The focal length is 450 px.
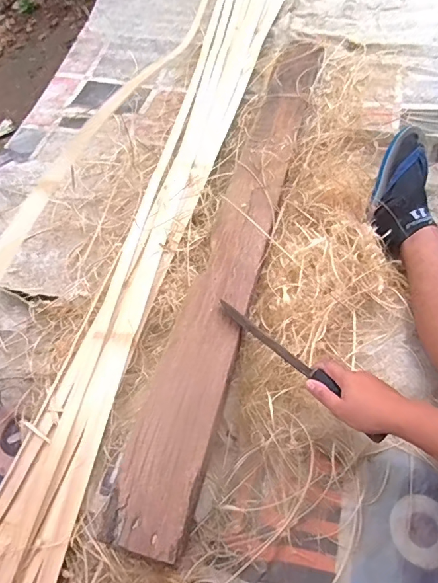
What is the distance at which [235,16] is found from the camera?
51.88 inches

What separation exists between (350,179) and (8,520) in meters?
0.832

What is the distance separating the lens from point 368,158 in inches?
40.36

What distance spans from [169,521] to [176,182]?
69.9 centimetres

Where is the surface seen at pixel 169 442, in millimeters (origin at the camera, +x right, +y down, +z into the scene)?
(-65, 199, 590)

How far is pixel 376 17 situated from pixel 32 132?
3.362 ft

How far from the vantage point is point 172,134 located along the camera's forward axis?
113.4cm

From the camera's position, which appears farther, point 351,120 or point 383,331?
point 351,120

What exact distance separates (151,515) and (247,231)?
483 mm

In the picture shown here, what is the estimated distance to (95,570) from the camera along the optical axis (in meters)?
0.610

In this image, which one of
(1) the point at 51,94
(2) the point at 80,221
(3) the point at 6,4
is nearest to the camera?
(2) the point at 80,221

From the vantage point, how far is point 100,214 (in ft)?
3.331

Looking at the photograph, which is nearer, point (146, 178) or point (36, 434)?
point (36, 434)

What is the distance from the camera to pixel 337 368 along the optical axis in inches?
25.44

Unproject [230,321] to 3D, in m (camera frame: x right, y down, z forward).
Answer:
(0.018, 0.047, 0.705)

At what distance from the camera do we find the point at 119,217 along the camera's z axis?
1002 millimetres

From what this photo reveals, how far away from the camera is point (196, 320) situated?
70.8 centimetres

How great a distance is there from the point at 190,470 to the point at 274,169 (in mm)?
594

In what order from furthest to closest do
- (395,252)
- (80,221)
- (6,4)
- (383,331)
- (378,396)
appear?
1. (6,4)
2. (80,221)
3. (395,252)
4. (383,331)
5. (378,396)

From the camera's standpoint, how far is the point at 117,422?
725 millimetres

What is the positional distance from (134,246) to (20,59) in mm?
889

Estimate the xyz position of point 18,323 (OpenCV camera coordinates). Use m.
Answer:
(-0.395, 0.063, 0.881)

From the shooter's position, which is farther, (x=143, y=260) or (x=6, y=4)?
(x=6, y=4)
